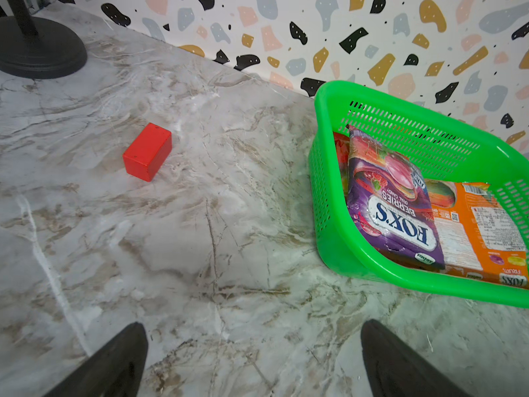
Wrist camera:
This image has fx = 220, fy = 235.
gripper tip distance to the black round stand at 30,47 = 16 in.
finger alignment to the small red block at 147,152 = Left 5 in and up 1 in.
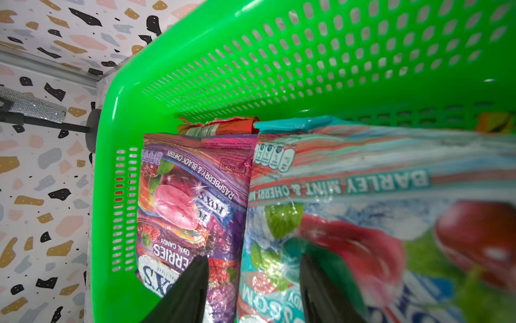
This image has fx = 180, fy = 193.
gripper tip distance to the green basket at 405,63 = 5 in.
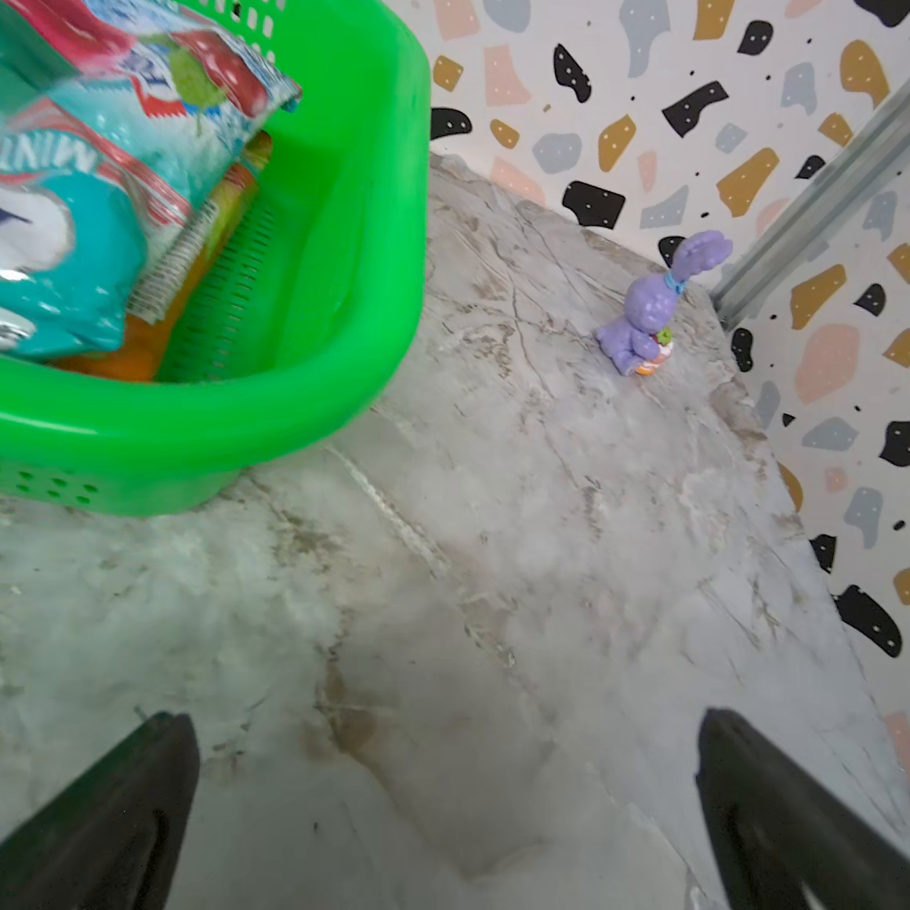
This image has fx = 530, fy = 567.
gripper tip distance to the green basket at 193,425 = 3 in.
